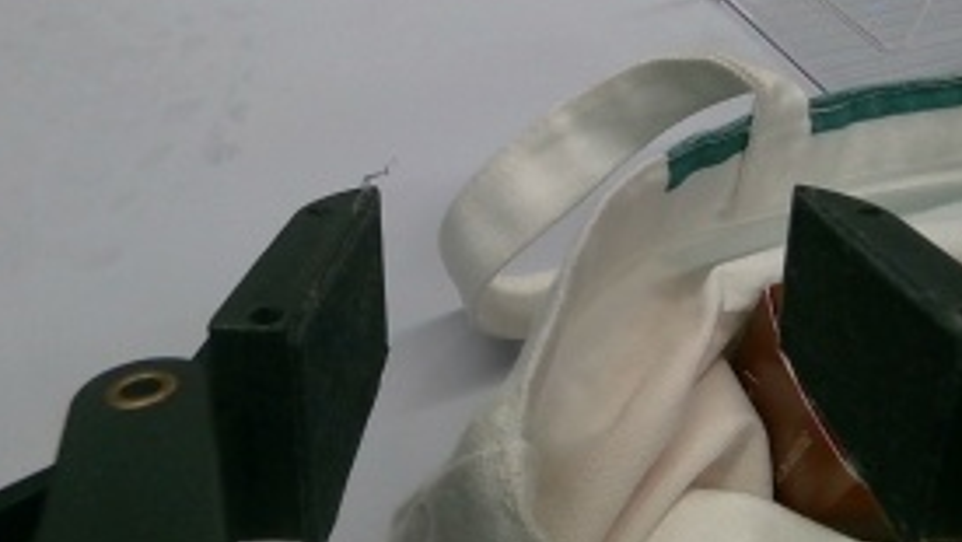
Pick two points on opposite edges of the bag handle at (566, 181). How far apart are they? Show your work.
Real size ≈ 7.6 cm
Opposite edges: (463, 295), (677, 60)
Size in the image = √((677 − 463)² + (295 − 60)²) = 318 px
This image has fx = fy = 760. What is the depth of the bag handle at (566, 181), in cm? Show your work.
Depth = focal length × real size / size in the image = 760 × 7.6 / 318 = 18.2 cm
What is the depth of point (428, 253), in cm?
24.2
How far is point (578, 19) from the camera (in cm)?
34.4
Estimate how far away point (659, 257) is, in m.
0.17
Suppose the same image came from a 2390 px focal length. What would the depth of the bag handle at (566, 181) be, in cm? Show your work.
Depth = focal length × real size / size in the image = 2390 × 7.6 / 318 = 57.1 cm
